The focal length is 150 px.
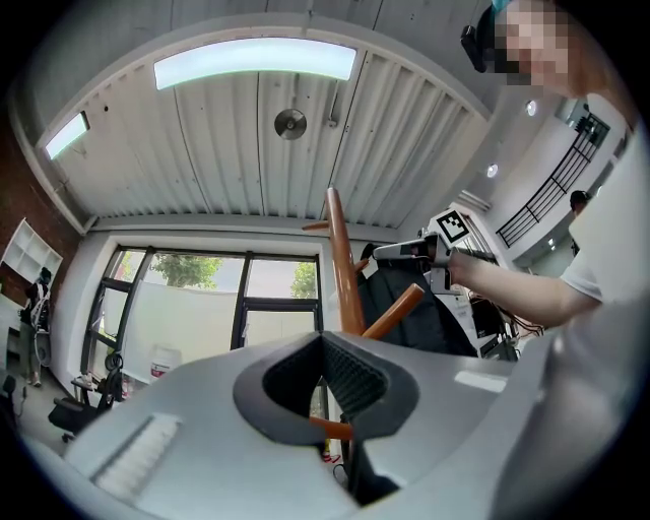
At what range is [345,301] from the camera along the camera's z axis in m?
0.199

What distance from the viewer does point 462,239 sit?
0.213 metres

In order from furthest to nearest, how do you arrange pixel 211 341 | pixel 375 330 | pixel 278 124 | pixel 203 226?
pixel 203 226, pixel 211 341, pixel 278 124, pixel 375 330

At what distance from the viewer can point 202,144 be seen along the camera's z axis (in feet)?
3.343

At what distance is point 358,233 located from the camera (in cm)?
209.8

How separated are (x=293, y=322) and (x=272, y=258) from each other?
2.974 ft

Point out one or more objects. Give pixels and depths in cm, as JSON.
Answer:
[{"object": "pole", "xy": [344, 274], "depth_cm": 21.9}]

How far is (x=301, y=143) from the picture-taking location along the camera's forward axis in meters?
1.200

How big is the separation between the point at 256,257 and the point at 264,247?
0.688 feet

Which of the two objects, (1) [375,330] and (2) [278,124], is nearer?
(1) [375,330]

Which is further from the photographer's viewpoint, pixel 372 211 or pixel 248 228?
pixel 372 211

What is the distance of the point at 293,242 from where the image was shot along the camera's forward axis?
190.0 centimetres

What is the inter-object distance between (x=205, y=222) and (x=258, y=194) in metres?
0.798

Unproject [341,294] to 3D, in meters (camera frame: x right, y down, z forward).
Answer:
(0.026, 0.049, 0.208)

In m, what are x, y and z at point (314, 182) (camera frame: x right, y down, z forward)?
(-0.093, -0.837, 1.576)

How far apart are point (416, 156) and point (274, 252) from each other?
82.46 inches

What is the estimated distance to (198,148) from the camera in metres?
1.036

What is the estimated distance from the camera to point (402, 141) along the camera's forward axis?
1.195 m
